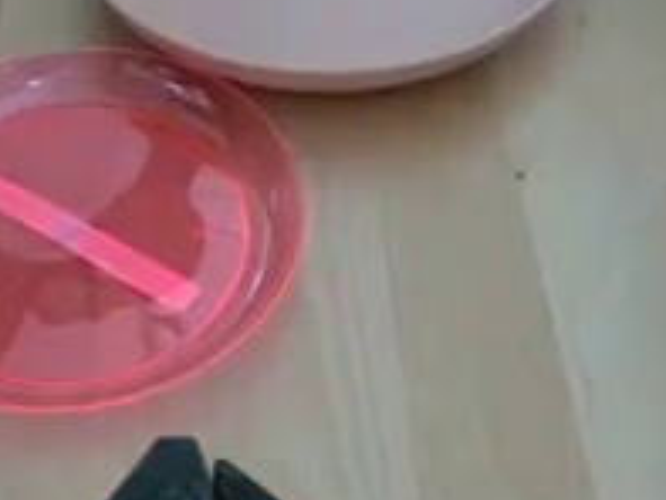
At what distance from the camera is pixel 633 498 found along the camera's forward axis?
0.32m

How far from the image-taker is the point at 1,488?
0.981 feet

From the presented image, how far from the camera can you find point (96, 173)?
0.38 m

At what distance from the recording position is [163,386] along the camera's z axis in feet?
1.06

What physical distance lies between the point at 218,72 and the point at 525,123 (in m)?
0.11

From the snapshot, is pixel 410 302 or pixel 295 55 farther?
pixel 295 55

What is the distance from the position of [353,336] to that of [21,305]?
10.4 centimetres

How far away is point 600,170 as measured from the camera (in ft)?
1.29

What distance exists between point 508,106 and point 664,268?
0.08 m

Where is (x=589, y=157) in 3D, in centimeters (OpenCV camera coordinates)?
(8.2, -3.1, 39.7)

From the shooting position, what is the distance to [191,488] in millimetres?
92

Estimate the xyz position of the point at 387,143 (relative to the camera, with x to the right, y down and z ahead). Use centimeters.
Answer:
(1.6, -3.7, 39.5)

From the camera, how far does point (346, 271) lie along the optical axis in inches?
14.10

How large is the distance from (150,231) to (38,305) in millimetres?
46

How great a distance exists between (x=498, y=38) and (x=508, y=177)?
0.05 m

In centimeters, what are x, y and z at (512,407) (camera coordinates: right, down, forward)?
(4.9, 4.5, 33.2)

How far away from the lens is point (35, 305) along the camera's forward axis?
1.111 feet

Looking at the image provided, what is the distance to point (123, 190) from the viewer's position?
0.37 metres

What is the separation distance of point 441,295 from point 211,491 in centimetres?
26.6

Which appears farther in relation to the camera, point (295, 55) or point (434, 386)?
point (295, 55)
